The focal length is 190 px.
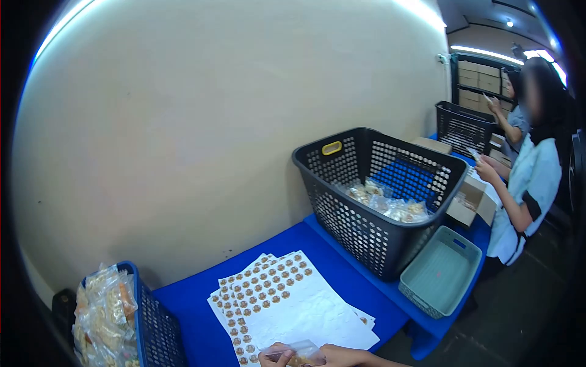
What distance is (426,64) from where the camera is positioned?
1.089 m

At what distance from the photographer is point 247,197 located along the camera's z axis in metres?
0.697

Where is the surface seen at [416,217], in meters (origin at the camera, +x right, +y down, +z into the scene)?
(0.438, 0.145, 0.579)

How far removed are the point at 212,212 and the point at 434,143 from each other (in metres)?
1.677

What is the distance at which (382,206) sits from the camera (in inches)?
30.04

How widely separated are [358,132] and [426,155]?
332mm

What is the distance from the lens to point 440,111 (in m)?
1.167

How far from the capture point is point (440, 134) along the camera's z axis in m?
1.111

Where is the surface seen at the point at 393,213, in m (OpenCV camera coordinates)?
(0.372, 0.139, 0.654)

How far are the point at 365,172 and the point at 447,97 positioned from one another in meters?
1.584

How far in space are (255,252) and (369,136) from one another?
72.7 cm

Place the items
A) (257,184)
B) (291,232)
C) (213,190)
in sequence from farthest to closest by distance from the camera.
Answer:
(291,232)
(257,184)
(213,190)

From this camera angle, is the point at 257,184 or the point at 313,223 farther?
the point at 313,223

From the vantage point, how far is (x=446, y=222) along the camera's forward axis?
0.578 m

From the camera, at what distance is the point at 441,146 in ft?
4.042

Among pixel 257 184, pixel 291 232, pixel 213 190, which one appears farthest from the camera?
pixel 291 232

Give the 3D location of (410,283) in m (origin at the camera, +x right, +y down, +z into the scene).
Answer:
(0.377, 0.353, 0.468)

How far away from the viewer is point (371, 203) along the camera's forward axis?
2.618 ft

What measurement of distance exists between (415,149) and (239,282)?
86.5 centimetres

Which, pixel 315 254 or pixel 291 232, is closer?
pixel 315 254

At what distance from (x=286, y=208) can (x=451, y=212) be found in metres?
0.673

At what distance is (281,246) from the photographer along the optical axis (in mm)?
757
